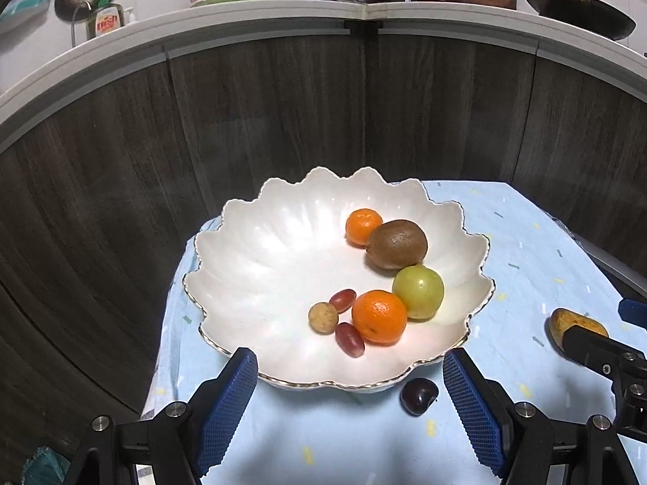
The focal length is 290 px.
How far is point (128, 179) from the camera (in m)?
0.33
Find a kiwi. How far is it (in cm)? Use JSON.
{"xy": [396, 243], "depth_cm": 28.2}
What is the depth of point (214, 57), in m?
0.33
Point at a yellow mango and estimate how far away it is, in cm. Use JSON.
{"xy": [575, 318], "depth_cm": 22.6}
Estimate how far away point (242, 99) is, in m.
0.41
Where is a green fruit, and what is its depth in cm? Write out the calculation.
Position in the image: (418, 291)
Edges: (406, 267), (434, 314)
Size in the image = sqrt((434 - 406)**2 + (314 - 267)**2) = 55 px
True size ~ 4.9 cm
Depth = focal length * true size / size in the image = 290 * 4.9 / 55 = 25.8 cm
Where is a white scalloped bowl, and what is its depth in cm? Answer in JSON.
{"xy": [269, 256], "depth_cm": 32.3}
